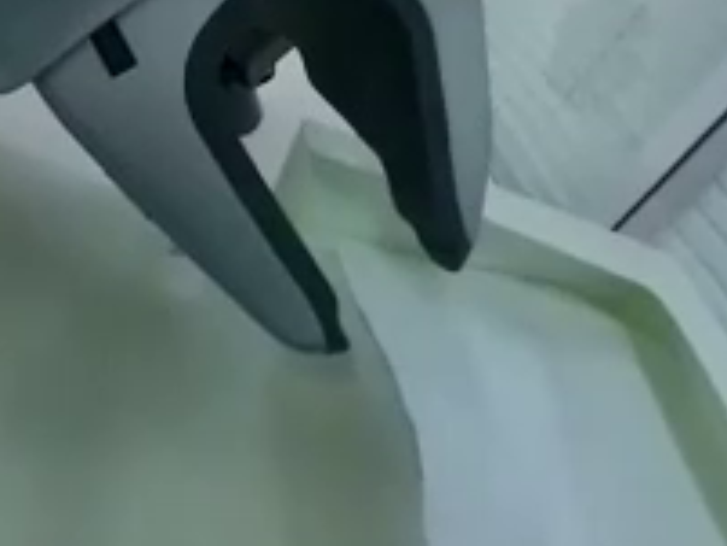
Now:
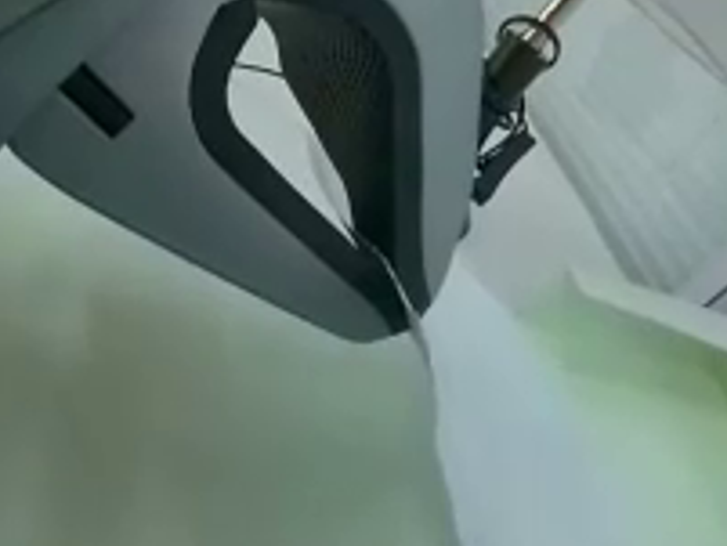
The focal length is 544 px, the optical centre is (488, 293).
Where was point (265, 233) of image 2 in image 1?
moved
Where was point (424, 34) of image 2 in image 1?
moved
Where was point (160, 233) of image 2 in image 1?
moved
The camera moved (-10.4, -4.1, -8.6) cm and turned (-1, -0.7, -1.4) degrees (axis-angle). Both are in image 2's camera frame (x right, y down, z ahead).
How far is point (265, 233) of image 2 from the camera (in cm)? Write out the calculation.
Same point in image 1: it moved, so can't triangulate
Depth by eye: about 11.1 cm
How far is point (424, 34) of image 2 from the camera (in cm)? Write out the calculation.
Same point in image 1: it moved, so can't triangulate
Depth by eye: about 11.2 cm
